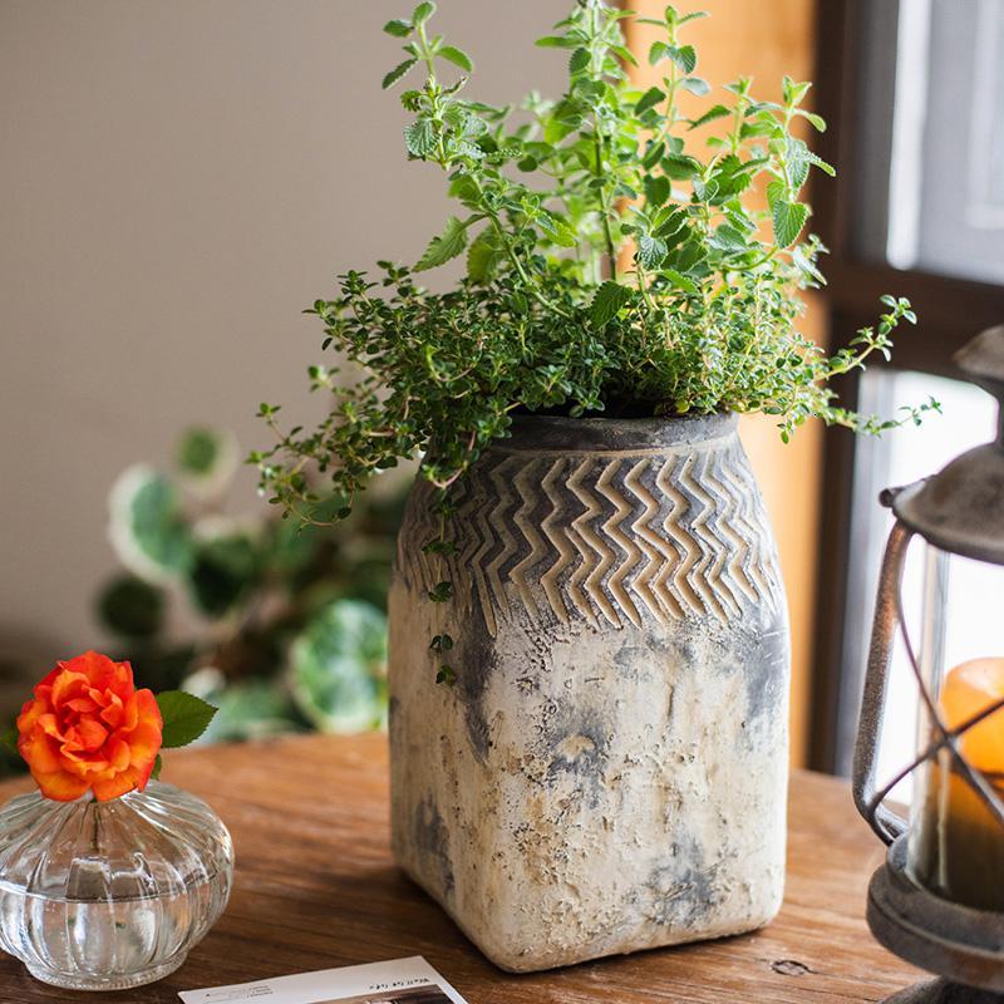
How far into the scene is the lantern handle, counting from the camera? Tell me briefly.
0.975 metres from the camera.
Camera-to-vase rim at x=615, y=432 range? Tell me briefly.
1.008 metres, roughly.
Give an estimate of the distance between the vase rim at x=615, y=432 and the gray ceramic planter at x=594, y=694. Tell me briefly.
Estimated: 0.111 metres.
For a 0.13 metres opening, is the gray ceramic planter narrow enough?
No
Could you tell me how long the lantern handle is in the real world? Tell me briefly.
Maybe 0.135 metres.
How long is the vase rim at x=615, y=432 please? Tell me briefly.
Roughly 0.103 metres at its longest.
